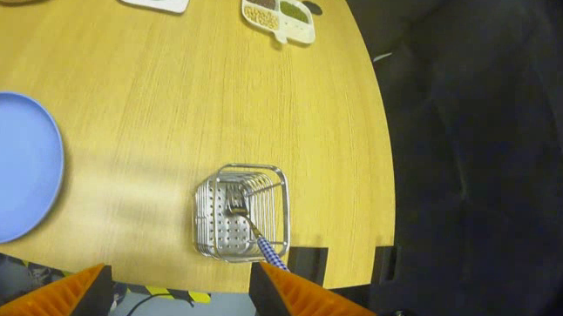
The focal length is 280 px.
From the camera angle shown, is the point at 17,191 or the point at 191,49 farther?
the point at 191,49

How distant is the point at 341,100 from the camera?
20.72 inches

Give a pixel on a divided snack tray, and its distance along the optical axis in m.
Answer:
[279, 13], 0.510 m

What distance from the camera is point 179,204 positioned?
319mm

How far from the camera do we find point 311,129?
0.46 meters

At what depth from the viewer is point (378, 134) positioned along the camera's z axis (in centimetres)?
55.2

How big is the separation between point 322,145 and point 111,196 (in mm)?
326

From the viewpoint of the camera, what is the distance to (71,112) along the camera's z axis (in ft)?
0.92

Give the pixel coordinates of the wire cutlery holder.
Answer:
(213,220)

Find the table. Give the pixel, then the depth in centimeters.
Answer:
(163,96), 35.1 centimeters

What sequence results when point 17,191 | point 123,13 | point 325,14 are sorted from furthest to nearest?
1. point 325,14
2. point 123,13
3. point 17,191

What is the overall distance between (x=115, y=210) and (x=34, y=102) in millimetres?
187

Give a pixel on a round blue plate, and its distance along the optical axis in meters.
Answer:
(19, 183), 0.215 meters

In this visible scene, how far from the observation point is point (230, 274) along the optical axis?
32.4 cm

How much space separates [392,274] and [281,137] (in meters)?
0.34

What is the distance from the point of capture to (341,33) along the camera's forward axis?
2.060 ft

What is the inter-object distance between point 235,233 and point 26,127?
30.8cm

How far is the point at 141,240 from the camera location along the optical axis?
0.28 m

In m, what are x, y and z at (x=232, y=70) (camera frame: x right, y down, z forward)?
(-0.072, -0.160, 0.422)

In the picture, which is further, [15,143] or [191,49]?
[191,49]

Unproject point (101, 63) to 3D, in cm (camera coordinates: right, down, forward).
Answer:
(-24.5, -16.0, 31.7)
